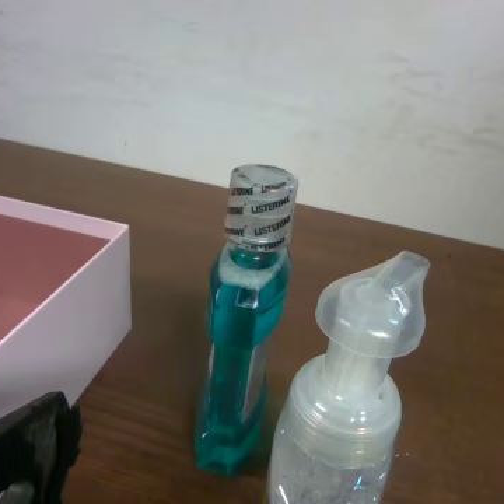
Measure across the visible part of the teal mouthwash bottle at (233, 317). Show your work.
Actual span ≈ 3.2 cm
Edge pixels: (207, 312), (274, 325)
Span in pixels = √((274 - 207)² + (325 - 312)²) = 68 px
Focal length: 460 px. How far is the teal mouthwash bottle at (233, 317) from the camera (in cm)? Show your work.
Distance = focal length × actual span / span in pixels = 460 × 3.2 / 68 = 21.6 cm
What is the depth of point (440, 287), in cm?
49.2
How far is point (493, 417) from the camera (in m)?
0.34
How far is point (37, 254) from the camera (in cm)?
34.2
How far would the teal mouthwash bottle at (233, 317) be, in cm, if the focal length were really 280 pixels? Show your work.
Distance = focal length × actual span / span in pixels = 280 × 3.2 / 68 = 13.2 cm
